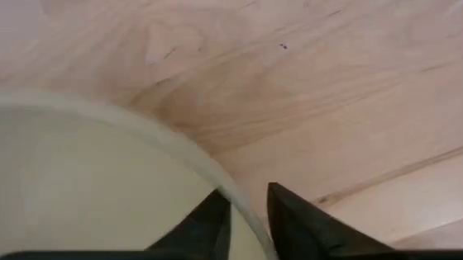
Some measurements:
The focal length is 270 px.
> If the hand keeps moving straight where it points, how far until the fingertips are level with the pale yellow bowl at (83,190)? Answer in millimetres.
27 millimetres
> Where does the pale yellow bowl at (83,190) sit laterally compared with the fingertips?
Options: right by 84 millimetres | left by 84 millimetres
left by 84 millimetres
